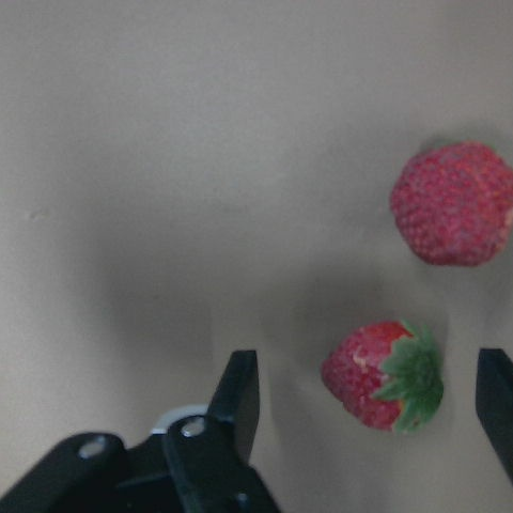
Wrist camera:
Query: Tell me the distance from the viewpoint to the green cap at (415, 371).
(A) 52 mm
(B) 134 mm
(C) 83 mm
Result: (B) 134 mm
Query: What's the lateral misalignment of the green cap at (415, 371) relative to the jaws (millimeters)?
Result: Right: 11 mm
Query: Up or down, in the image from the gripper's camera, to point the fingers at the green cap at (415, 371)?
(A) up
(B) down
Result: (A) up
